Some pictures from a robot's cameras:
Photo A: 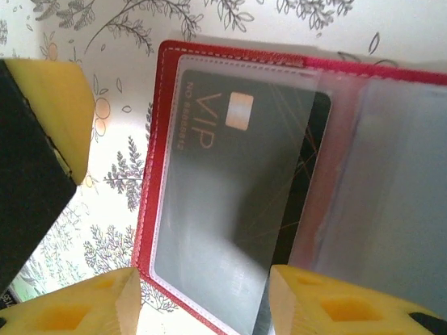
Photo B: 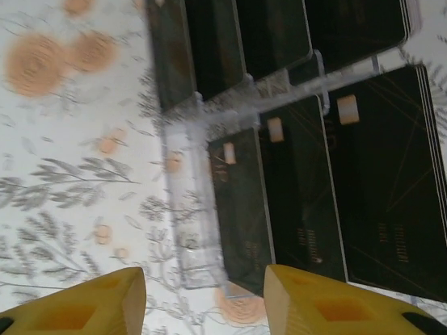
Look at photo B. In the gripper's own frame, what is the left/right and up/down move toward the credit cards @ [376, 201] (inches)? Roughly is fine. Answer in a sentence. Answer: You point straight at the credit cards @ [376, 201] after moving 3 in to the right and 0 in up.
